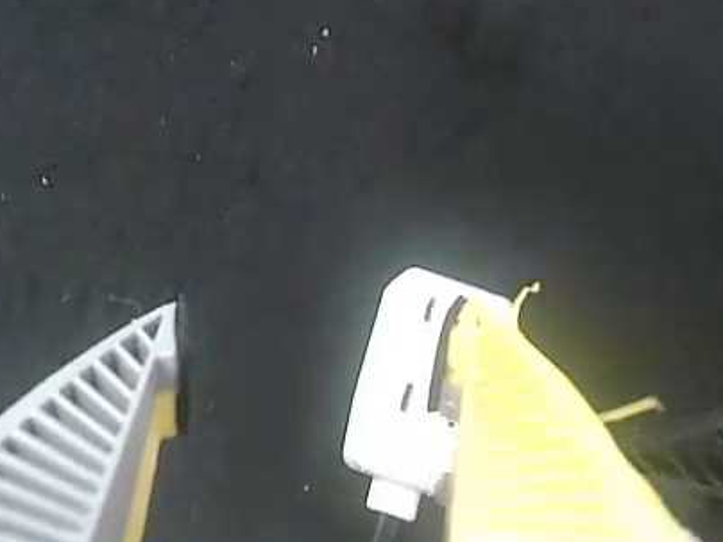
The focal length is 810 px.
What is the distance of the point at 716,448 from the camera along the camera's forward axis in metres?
0.14

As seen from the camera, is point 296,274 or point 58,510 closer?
point 58,510

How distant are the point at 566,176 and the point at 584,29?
0.167 feet

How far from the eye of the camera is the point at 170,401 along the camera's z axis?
0.11m

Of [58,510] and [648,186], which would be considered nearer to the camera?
[58,510]

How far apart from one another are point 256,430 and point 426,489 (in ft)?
0.14

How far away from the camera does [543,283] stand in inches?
8.88

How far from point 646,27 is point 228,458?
18.1cm

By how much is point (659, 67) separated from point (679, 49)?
0.034ft

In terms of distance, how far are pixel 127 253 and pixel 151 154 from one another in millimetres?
28

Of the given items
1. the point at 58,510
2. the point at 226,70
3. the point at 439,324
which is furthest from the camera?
the point at 226,70

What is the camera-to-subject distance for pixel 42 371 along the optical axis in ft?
0.62

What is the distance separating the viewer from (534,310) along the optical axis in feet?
0.73

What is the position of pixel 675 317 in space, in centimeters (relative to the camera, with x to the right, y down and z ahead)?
(8.3, 1.2, 23.1)

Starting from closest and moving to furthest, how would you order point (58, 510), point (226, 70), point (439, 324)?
1. point (58, 510)
2. point (439, 324)
3. point (226, 70)

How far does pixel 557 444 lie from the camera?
0.298 ft

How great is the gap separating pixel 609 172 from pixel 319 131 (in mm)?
84

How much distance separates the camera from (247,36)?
228 millimetres

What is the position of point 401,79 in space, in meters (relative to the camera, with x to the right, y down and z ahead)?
(0.012, -0.055, 0.235)

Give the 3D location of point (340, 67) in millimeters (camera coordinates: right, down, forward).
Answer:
(-6, -59, 232)

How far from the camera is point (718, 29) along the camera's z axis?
0.867 ft

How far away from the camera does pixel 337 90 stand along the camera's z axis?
9.03 inches
